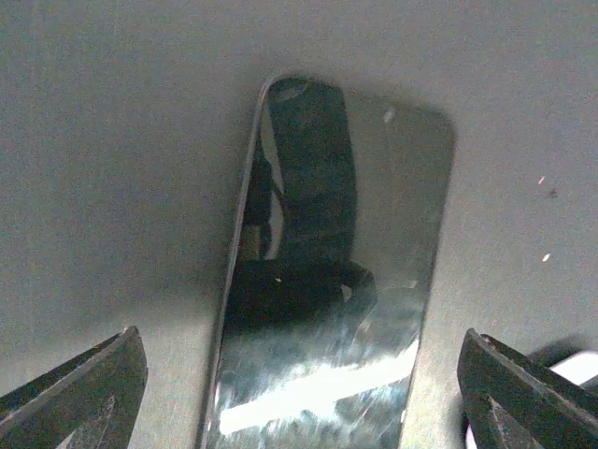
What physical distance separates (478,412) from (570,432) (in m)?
0.030

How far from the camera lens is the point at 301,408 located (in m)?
0.131

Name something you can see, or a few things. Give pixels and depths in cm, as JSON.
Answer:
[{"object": "phone", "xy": [337, 281], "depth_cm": 13.1}]

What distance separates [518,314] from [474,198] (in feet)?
0.174

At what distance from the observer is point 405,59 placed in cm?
13.1

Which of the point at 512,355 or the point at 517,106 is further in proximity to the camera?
the point at 517,106

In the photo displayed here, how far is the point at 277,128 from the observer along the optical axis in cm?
12.1

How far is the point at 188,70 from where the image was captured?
11.4 cm

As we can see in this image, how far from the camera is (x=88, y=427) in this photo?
80mm

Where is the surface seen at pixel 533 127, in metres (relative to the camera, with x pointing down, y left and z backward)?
(-0.040, -0.093, -0.145)

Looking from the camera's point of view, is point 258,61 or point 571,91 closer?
point 258,61

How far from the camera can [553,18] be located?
0.472ft

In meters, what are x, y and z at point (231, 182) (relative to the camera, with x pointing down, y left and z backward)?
(-0.015, 0.022, -0.119)

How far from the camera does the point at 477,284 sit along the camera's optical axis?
0.474 ft

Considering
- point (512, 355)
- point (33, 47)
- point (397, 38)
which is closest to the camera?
point (512, 355)

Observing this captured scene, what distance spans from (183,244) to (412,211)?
3.20 inches

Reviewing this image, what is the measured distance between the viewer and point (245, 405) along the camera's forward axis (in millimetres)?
127

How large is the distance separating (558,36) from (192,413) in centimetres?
19.8
